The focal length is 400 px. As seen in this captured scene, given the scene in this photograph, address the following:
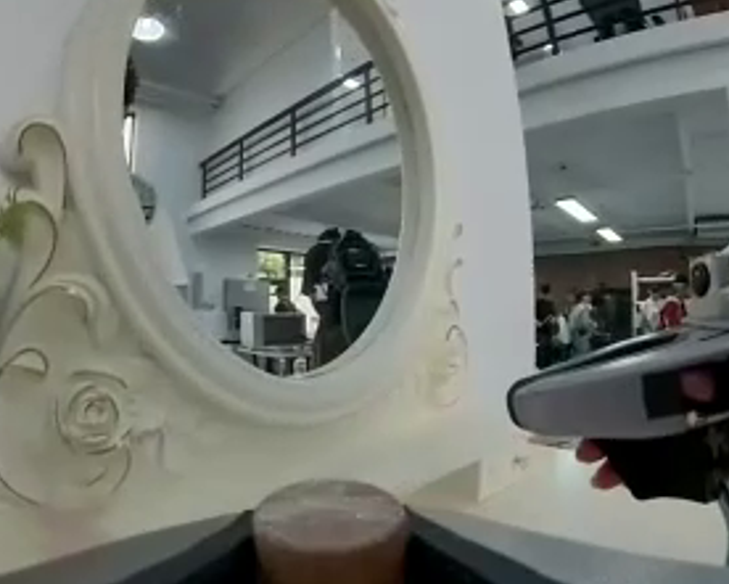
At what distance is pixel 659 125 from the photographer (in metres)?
2.59

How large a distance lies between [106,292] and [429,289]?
448 millimetres

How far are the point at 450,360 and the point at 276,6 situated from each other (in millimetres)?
576

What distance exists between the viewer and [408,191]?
641mm

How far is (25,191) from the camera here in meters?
0.23

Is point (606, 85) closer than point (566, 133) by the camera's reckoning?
Yes

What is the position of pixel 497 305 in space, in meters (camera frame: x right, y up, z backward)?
(0.276, -0.026, -0.818)

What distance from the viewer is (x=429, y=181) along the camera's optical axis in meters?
0.63

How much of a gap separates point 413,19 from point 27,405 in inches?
30.23

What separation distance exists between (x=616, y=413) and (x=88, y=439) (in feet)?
1.11

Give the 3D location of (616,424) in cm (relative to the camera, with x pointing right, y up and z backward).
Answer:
(10.9, -5.4, -15.3)

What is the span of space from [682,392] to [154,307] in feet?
1.12

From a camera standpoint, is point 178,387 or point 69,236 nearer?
point 69,236

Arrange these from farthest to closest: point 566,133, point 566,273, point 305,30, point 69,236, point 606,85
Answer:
point 566,273, point 566,133, point 606,85, point 305,30, point 69,236

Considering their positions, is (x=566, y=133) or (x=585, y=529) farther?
(x=566, y=133)

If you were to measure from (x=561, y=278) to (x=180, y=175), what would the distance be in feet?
16.55

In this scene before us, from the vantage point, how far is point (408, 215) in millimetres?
637

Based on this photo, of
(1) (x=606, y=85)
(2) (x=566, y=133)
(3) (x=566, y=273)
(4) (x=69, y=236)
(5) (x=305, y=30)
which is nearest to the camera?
(4) (x=69, y=236)

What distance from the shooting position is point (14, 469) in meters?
0.21

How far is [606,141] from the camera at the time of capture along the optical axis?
3027mm

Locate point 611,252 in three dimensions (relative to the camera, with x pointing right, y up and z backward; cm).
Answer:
(319.6, 53.6, -485.2)

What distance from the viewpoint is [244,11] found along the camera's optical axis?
0.42 m

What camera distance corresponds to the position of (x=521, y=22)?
9.888ft
